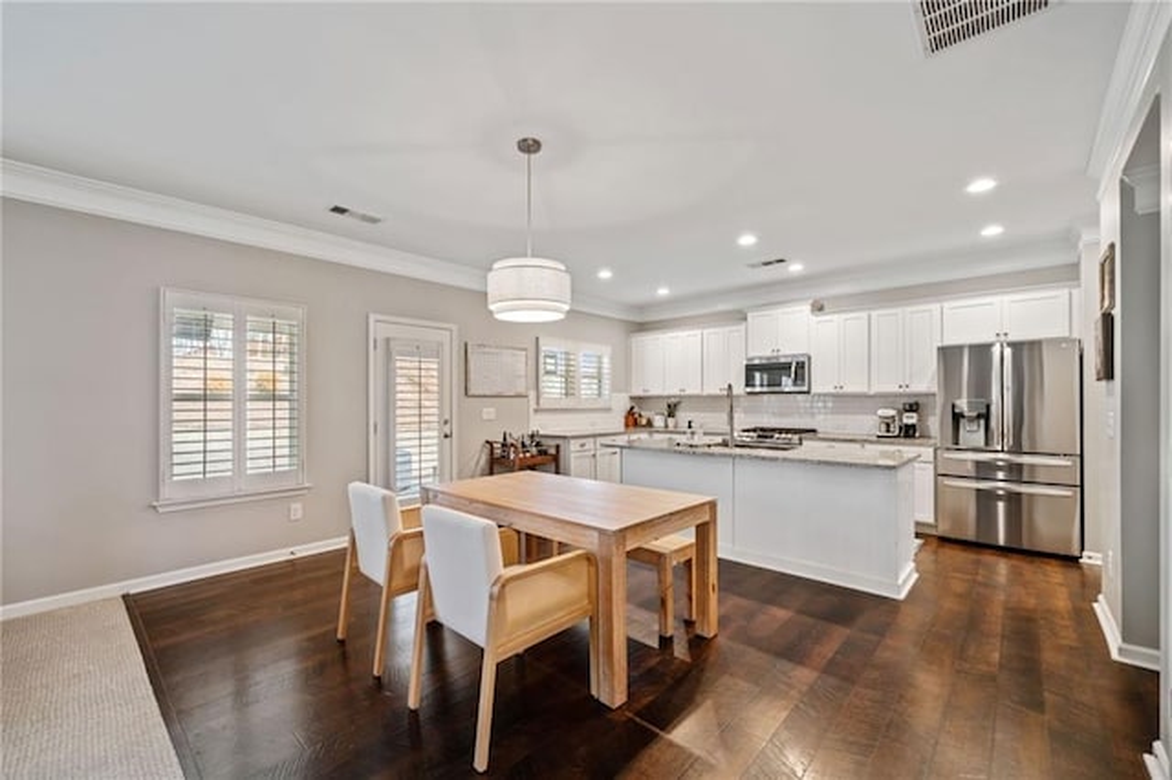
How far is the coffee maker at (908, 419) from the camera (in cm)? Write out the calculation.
Opposite edges: (910, 401), (908, 438)
Actual size ≈ 37.2 cm
Apparent size = sqrt((910 - 908)^2 + (438 - 401)^2) = 37 px
Focal length ≈ 520 px
Depth = focal length * actual size / apparent size = 520 * 37.2 / 37 = 522.8 cm
